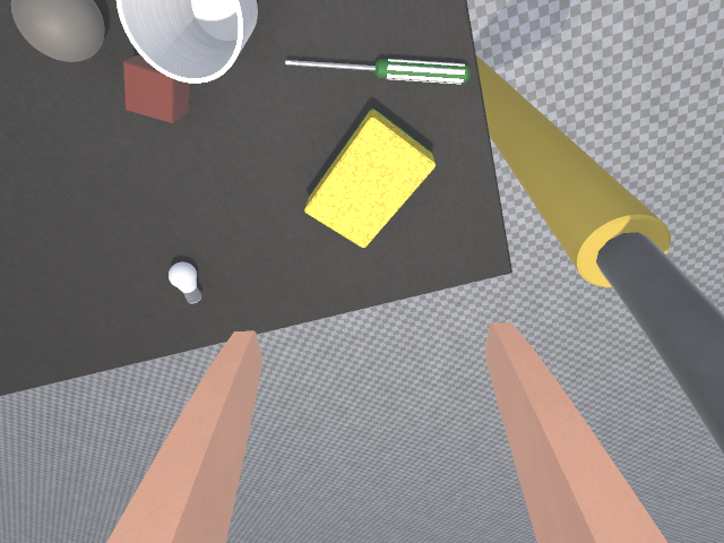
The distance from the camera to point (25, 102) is 37.9 centimetres.
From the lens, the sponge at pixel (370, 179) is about 37.6 centimetres away.
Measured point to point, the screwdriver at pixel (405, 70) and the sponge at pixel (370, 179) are 9.2 centimetres apart.
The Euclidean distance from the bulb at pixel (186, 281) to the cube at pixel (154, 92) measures 20.1 centimetres.
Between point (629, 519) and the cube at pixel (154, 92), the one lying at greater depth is the cube at pixel (154, 92).
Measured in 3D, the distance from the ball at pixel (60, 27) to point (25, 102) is 12.5 centimetres.
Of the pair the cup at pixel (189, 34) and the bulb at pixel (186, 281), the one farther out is the bulb.
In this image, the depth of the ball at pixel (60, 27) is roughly 29.6 centimetres.
